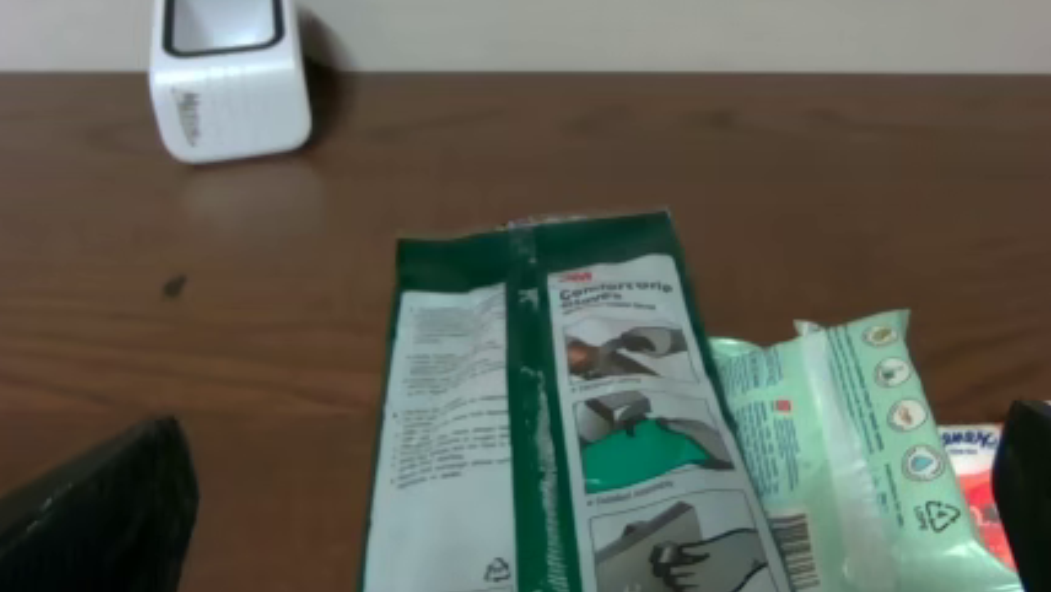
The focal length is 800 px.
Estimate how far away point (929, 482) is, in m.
0.24
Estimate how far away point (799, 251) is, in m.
0.42
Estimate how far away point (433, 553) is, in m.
0.25
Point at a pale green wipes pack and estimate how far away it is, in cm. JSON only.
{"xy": [895, 573], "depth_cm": 22.5}
